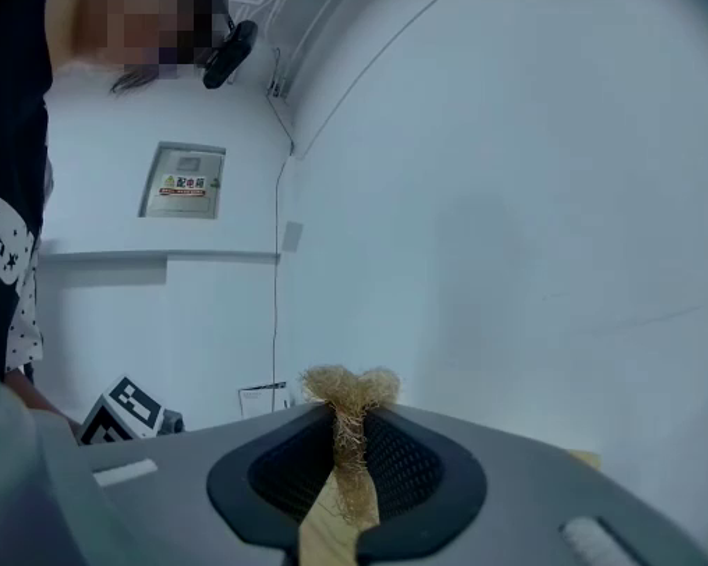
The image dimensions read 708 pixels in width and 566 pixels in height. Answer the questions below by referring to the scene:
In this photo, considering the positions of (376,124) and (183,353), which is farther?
(183,353)

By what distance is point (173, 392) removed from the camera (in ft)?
2.66

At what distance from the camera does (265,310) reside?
116.9 cm

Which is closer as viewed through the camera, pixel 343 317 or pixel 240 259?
pixel 343 317

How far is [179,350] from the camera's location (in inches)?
34.57

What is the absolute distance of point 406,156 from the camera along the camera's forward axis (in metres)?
0.59

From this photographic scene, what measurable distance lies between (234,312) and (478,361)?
1157mm

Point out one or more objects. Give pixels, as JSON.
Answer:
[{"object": "scrubber", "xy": [349, 421]}]

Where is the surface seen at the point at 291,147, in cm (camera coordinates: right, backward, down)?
(-46.7, -144.3, -105.4)

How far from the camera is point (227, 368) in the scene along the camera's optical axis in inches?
39.12

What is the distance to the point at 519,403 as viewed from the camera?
0.32 metres

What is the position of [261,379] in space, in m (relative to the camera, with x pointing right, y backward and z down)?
(-0.533, -1.075, 0.555)

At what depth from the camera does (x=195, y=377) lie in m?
0.89

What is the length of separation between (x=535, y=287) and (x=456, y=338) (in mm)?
204

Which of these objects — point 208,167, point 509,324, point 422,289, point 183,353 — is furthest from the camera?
point 208,167

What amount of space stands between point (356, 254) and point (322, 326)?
0.40 m

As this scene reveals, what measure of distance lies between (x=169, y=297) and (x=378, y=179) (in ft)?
3.83

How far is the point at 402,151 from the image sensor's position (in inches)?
23.70
